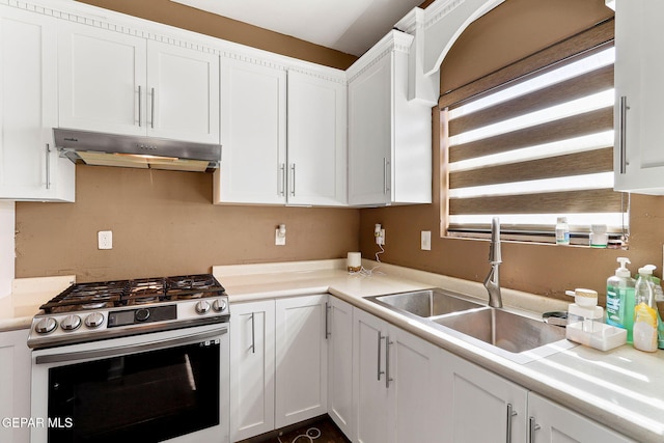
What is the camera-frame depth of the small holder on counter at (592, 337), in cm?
106.1
